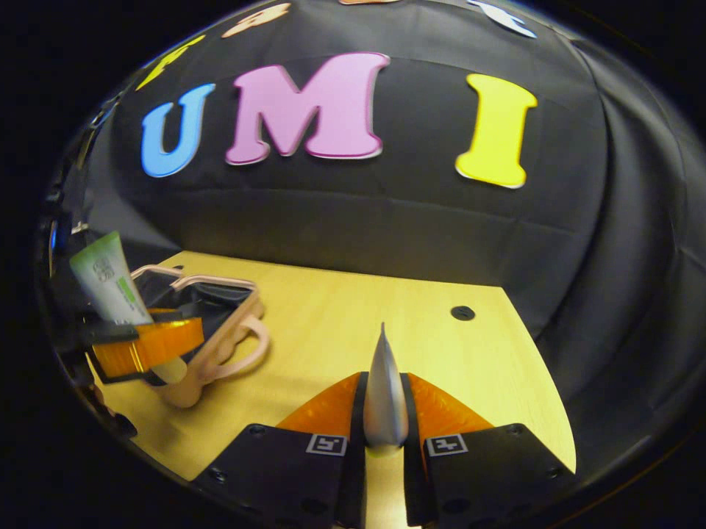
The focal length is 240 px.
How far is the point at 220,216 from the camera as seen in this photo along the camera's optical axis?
1.836ft

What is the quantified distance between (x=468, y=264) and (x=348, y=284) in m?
0.297

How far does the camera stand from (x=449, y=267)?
1.747 feet

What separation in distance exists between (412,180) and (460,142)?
13.6 cm

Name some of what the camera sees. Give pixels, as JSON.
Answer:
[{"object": "tapering silvery tube", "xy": [384, 397]}]

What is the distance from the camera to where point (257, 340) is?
37.8 centimetres

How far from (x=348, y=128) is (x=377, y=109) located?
7.2cm

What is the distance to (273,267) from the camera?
2.132 ft

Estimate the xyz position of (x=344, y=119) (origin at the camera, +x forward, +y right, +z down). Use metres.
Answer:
(0.373, -0.027, -0.318)

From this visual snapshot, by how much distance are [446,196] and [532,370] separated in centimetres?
41.3

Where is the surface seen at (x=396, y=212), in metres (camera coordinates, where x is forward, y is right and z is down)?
(0.477, 0.090, -0.124)

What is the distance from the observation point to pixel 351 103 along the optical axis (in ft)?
1.160

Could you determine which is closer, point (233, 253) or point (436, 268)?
point (436, 268)

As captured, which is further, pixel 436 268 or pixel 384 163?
pixel 436 268

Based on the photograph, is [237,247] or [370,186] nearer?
[370,186]

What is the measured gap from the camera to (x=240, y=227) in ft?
1.875

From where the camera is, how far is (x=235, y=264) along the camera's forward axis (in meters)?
0.664

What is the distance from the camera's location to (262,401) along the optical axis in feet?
0.858
